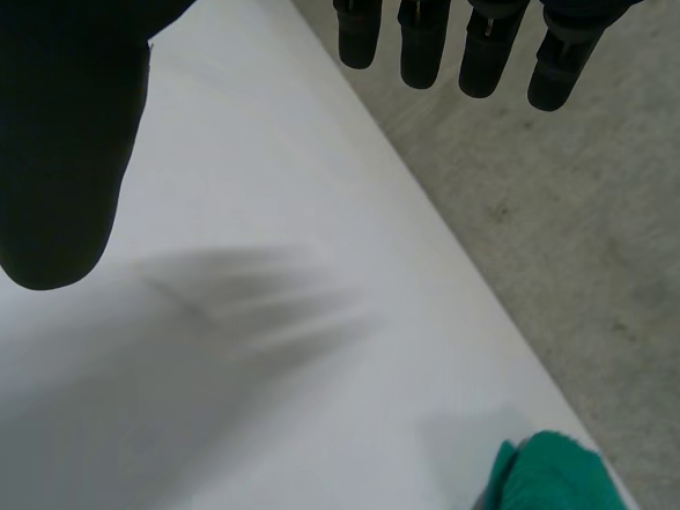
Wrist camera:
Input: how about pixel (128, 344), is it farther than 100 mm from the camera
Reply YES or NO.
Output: YES
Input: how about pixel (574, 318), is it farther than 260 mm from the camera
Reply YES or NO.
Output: YES
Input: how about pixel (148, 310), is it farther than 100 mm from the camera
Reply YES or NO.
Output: YES
